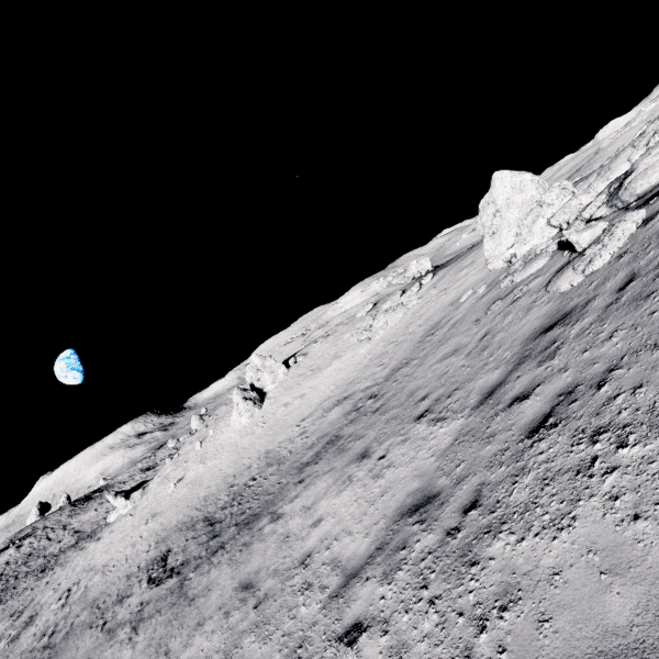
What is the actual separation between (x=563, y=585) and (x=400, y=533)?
10.2 ft

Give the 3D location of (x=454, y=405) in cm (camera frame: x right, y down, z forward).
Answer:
(274, 169, 765)

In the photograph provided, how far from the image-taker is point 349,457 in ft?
34.8

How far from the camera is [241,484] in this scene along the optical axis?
18664 millimetres

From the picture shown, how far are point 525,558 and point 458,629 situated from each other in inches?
38.2

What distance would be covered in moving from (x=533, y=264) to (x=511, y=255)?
282 cm

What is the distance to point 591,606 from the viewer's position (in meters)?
2.60

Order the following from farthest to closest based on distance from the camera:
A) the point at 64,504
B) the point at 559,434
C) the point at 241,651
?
the point at 64,504 > the point at 241,651 > the point at 559,434

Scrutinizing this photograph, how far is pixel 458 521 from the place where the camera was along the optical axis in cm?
457

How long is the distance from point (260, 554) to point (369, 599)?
6.16 m

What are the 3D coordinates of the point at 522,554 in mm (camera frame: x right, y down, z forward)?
(1902, 2219, 3418)

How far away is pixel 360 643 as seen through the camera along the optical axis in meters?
4.48

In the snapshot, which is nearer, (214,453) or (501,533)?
(501,533)

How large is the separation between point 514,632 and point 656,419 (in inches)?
90.7

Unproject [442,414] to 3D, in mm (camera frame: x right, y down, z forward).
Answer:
(2523, 1916, 7792)

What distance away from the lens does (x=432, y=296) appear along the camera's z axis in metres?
20.5

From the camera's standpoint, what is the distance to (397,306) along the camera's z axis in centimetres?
2401

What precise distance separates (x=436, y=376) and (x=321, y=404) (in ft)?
37.7

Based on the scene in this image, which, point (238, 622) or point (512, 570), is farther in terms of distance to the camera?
point (238, 622)

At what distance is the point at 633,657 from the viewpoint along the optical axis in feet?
7.21

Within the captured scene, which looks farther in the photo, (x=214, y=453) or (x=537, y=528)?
(x=214, y=453)

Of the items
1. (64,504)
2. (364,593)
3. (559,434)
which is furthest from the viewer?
(64,504)

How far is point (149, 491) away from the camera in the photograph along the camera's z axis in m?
31.2
